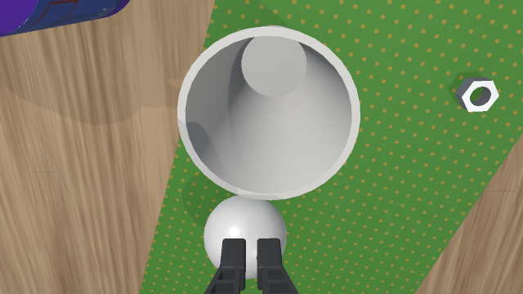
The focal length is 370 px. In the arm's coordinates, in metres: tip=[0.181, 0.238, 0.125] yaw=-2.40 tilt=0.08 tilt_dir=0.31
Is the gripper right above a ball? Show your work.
Ball: at (243, 224)
Spot straight below the gripper: (263, 146)
Gap right in the image ≈ -0.010 m
Gap up in the image ≈ -0.033 m
Image right, in the arm's axes = (cos(yaw), sin(yaw)) = (cos(-2.40), sin(-2.40)) = (-0.737, -0.675)
Image up, in the arm's axes = (-sin(yaw), cos(yaw)) = (0.675, -0.737)
Move = gap right × image right + gap up × image up = -0.010 × (-0.737, -0.675) + (-0.033) × (0.675, -0.737) = (-0.015, 0.031) m
Goal = tip + move = (0.181, 0.238) + (-0.015, 0.031) = (0.166, 0.269) m
Distance to move = √((-0.015)² + 0.031²) = 0.034 m
Lined up (within 0.02 m)? 0.034 ≥ 0.02, so no
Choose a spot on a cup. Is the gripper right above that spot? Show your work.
Cup: at (268, 113)
Spot straight below the gripper: (263, 146)
Gap right in the image ≈ 0.003 m
Gap up in the image ≈ 0.035 m
Image right, in the arm's axes = (cos(yaw), sin(yaw)) = (cos(-2.40), sin(-2.40)) = (-0.737, -0.675)
Image up, in the arm's axes = (-sin(yaw), cos(yaw)) = (0.675, -0.737)
Move = gap right × image right + gap up × image up = 0.003 × (-0.737, -0.675) + 0.035 × (0.675, -0.737) = (0.021, -0.028) m
Goal = tip + move = (0.181, 0.238) + (0.021, -0.028) = (0.202, 0.210) m
Distance to move = √(0.021² + (-0.028)²) = 0.035 m
Lined up (within 0.02 m)? 0.035 ≥ 0.02, so no
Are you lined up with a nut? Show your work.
Nut: at (484, 99)
Spot straight below the gripper: (263, 146)
Gap right in the image ≈ 0.138 m
Gap up in the image ≈ 0.040 m
Image right, in the arm's axes = (cos(yaw), sin(yaw)) = (cos(-2.40), sin(-2.40)) = (-0.737, -0.675)
Image up, in the arm's axes = (-sin(yaw), cos(yaw)) = (0.675, -0.737)
Move = gap right × image right + gap up × image up = 0.138 × (-0.737, -0.675) + 0.040 × (0.675, -0.737) = (-0.075, -0.123) m
Goal = tip + move = (0.181, 0.238) + (-0.075, -0.123) = (0.106, 0.115) m
Distance to move = √((-0.075)² + (-0.123)²) = 0.144 m
Lined up (within 0.02 m)? 0.144 ≥ 0.02, so no
